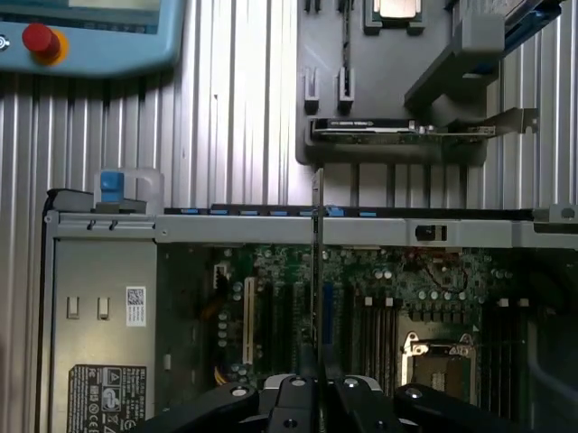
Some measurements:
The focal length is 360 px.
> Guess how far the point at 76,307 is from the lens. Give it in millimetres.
Approximately 226 mm.
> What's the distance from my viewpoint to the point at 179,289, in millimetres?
Approximately 274 mm.
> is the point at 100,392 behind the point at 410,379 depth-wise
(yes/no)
No.
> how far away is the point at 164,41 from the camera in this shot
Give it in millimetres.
Approximately 359 mm.
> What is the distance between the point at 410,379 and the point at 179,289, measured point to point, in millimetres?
Approximately 257 mm.
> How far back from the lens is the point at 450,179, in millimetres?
Approximately 393 mm.
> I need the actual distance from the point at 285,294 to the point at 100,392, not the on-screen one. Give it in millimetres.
Approximately 191 mm.
